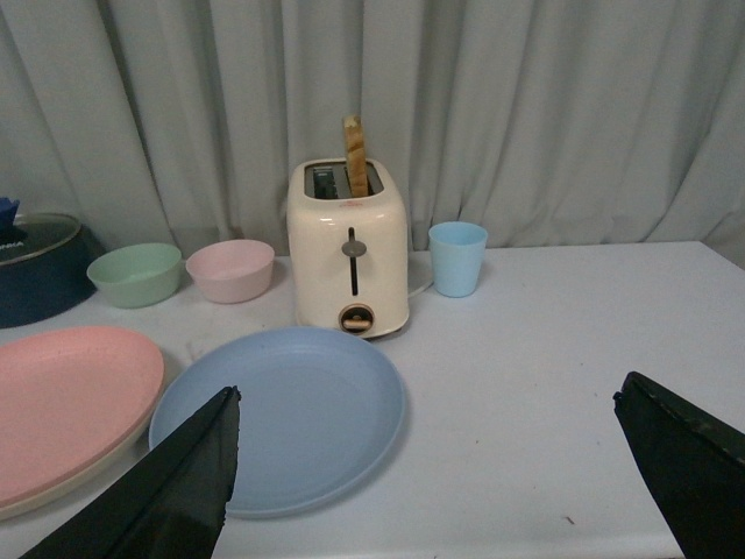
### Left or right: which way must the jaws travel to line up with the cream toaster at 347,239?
left

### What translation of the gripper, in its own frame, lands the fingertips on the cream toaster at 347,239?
left by 0.035 m, down by 0.126 m, forward by 0.356 m

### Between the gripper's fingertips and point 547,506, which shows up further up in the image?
the gripper's fingertips

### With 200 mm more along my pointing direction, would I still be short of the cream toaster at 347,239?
yep

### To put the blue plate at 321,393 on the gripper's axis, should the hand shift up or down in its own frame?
down

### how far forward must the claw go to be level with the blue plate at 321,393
0.278 m

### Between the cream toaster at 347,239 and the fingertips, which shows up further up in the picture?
the cream toaster at 347,239

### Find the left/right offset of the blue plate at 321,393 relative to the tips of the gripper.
left by 0.061 m

